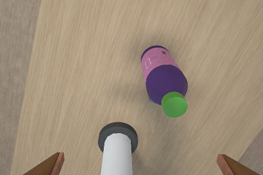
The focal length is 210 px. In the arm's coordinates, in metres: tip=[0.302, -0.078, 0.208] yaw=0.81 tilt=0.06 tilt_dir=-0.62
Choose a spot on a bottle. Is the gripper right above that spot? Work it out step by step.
Bottle: at (164, 80)
Where the gripper would land: (129, 34)
Offset right in the picture ≈ 0.045 m
Offset up in the picture ≈ -0.030 m
Picture right, in the arm's axes = (cos(yaw), sin(yaw)) = (cos(0.81), sin(0.81)) = (0.689, 0.724)
Picture up, in the arm's axes = (-sin(yaw), cos(yaw)) = (-0.724, 0.689)
Move = offset right × picture right + offset up × picture up = 0.045 × (0.689, 0.724) + (-0.030) × (-0.724, 0.689) = (0.053, 0.012) m
Goal = tip + move = (0.302, -0.078) + (0.053, 0.012) = (0.355, -0.066) m
Length of the move = √(0.053² + 0.012²) = 0.054 m
Lined up (within 0.02 m)? 0.054 ≥ 0.02, so no
